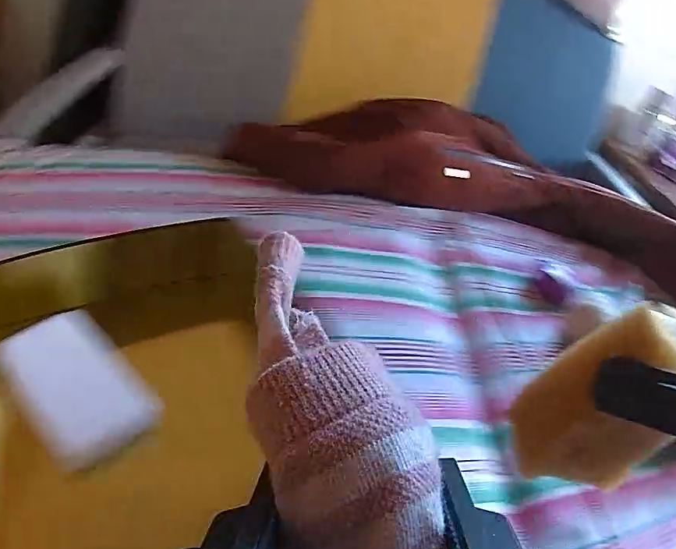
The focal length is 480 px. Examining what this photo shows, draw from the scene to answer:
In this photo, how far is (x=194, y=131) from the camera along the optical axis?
0.967m

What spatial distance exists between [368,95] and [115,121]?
0.543 metres

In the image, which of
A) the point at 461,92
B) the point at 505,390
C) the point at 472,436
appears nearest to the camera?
the point at 472,436

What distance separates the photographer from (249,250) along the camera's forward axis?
0.317m

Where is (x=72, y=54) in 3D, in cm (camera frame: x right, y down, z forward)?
(-59.6, -51.7, 89.0)

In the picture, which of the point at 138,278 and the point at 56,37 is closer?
the point at 138,278

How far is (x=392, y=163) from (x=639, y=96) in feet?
4.360

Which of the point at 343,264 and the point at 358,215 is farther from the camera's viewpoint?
the point at 358,215

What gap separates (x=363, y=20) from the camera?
2.940 feet

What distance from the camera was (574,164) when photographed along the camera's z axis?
1.082 meters

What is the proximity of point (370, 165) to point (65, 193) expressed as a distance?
298mm

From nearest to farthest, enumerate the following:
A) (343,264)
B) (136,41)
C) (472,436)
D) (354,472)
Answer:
(354,472) → (472,436) → (343,264) → (136,41)

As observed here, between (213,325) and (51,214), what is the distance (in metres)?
0.205

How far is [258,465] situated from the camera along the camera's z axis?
24.5cm

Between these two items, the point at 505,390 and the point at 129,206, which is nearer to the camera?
the point at 505,390

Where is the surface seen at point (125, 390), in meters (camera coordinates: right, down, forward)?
(-0.118, 0.061, 0.242)

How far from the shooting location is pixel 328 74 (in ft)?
3.082

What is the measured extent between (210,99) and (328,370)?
961mm

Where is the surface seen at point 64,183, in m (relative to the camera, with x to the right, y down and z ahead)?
(-0.269, -0.098, 0.416)

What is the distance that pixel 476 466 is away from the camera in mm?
279

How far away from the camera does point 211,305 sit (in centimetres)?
33.2

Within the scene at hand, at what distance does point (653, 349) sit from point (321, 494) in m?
0.114

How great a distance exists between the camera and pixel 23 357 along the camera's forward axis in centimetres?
23.4
